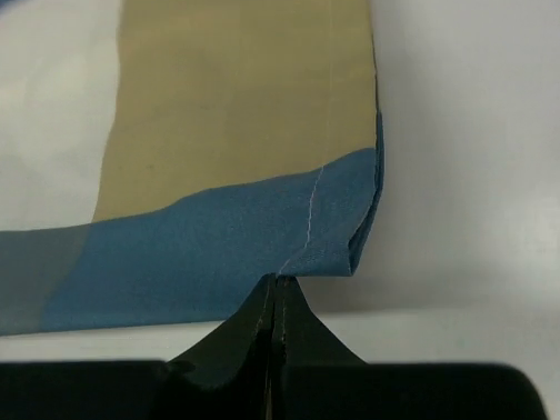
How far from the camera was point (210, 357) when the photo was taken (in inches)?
3.11

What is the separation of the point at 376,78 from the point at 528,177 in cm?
10.7

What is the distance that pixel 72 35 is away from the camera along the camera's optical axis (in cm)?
36.8

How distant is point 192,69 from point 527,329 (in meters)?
0.263

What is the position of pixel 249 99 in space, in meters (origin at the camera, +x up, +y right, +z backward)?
(0.071, -0.020, -0.288)

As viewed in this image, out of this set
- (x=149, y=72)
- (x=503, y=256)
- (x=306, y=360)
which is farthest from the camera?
(x=149, y=72)

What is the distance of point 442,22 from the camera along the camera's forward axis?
0.273 metres

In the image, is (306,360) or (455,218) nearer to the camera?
(306,360)

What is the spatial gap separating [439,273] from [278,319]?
172 mm

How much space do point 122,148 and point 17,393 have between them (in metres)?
0.301

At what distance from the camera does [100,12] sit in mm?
362

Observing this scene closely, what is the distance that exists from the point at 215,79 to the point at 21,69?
7.63 inches

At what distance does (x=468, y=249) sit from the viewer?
0.795ft

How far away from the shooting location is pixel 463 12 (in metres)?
0.269

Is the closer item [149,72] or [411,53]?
[411,53]

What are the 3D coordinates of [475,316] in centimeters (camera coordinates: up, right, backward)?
(-5.8, 10.7, -23.5)

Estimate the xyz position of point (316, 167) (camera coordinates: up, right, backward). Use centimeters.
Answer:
(2.5, 2.1, -25.8)

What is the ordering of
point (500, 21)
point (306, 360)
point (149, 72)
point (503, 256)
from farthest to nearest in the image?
point (149, 72), point (500, 21), point (503, 256), point (306, 360)

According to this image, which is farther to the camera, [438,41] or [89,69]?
[89,69]

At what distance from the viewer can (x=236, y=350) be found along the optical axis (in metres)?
0.083

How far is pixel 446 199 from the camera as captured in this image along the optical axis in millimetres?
253

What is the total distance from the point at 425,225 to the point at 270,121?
11.4 centimetres

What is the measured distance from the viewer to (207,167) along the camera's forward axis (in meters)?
0.282
